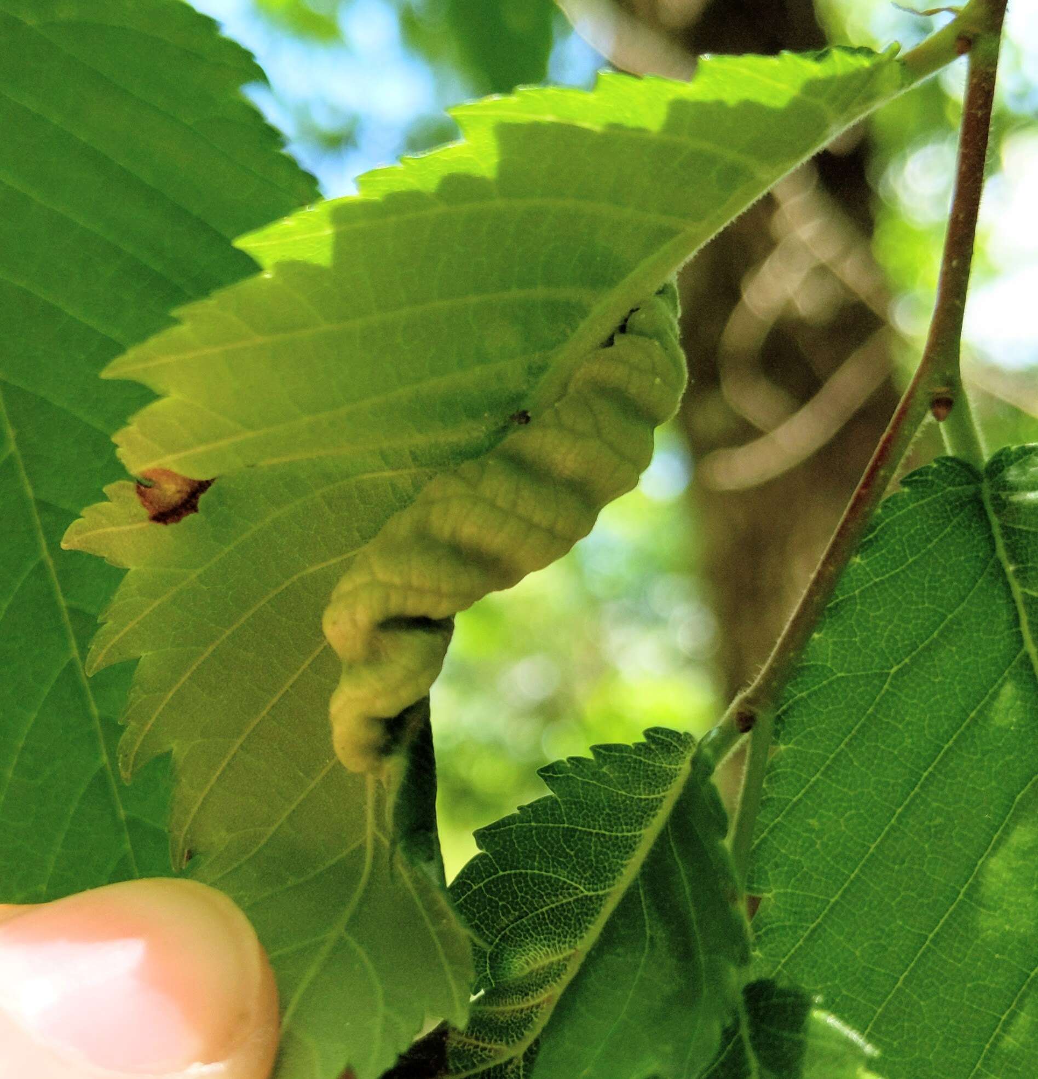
**The yellowish curled leaf tissue @ (492, 530) — how wide is it in reality? Answer in cm.**
1.0 cm.

**Actual length of the yellowish curled leaf tissue @ (492, 530), please.
A. 2.9 cm B. 4.2 cm**
B.

